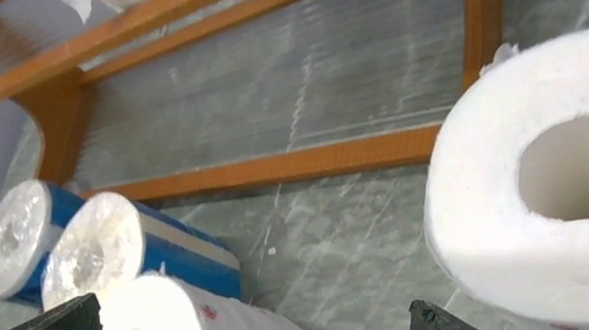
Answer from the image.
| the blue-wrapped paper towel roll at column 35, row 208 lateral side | left |
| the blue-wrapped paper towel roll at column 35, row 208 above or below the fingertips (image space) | above |
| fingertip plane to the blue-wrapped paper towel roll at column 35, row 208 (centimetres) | 21.8 |
